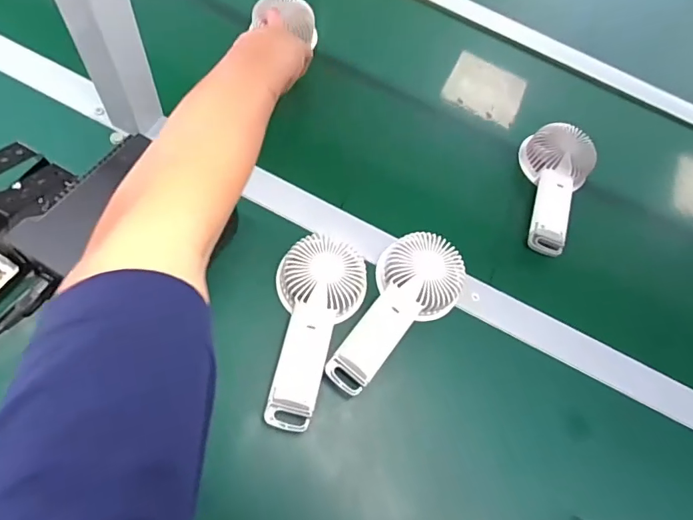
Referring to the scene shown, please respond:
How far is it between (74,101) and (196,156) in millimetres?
360

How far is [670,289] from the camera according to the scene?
0.82 metres

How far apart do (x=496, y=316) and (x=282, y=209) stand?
259 mm

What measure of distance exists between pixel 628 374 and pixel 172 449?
474 millimetres

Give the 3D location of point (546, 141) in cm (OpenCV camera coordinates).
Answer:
(25.3, -15.1, 56.5)

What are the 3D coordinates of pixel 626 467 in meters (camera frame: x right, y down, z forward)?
(0.276, 0.203, 0.467)

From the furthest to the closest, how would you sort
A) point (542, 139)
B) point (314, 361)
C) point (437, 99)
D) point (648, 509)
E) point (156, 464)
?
point (437, 99) → point (542, 139) → point (648, 509) → point (314, 361) → point (156, 464)

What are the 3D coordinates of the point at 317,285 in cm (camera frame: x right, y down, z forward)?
(-2.7, 2.3, 43.2)

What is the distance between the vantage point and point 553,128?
552mm

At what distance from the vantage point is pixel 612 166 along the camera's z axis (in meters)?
0.73

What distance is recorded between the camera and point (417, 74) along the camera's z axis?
2.844 feet

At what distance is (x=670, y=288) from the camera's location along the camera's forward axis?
2.694ft

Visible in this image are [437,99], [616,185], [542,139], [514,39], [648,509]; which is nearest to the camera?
[648,509]

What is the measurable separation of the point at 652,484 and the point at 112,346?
0.51m

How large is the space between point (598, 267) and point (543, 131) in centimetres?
46.8

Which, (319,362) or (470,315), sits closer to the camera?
(319,362)

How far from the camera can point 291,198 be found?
510 mm

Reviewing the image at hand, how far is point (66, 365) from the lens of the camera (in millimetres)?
190

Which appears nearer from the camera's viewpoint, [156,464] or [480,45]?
[156,464]

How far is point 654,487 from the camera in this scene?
18.18 inches

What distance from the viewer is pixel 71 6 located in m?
0.36

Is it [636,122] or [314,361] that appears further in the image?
[636,122]

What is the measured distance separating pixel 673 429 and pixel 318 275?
15.11 inches
